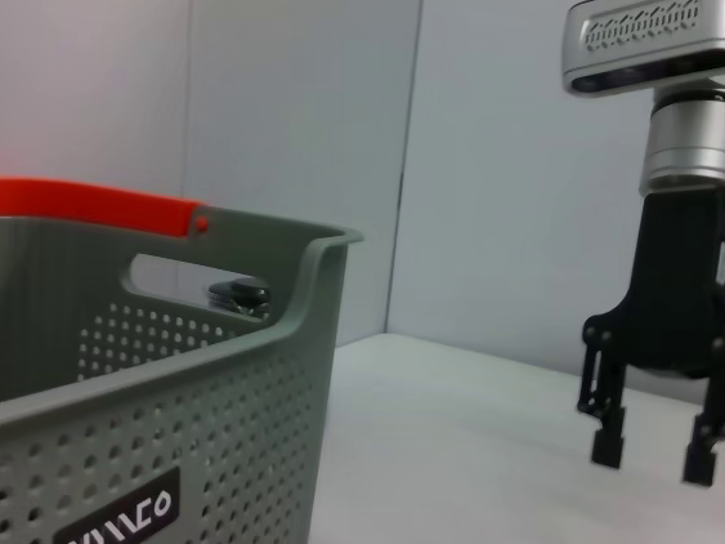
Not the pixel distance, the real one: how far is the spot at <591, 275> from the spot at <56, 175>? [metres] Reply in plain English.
Straight-line distance, the spot at <591, 275> to the spot at <56, 175>: 0.597 m.

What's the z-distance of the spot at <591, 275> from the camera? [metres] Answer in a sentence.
The photo places the spot at <591, 275> at a depth of 0.901 m.

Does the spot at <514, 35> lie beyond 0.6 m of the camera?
yes

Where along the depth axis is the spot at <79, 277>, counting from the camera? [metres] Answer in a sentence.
The distance from the camera to the spot at <79, 277> is 0.508 m.

